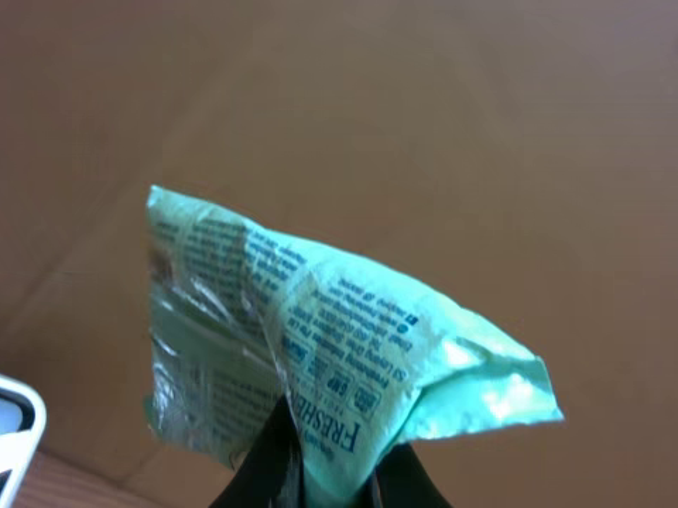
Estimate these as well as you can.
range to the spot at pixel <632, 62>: 0.270 metres.
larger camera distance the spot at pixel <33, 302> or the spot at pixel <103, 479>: The spot at pixel <103, 479>.
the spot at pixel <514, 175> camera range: 0.290 metres.
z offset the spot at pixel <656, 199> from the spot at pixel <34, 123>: 0.053 metres.
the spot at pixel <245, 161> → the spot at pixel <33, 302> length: 0.177 metres.
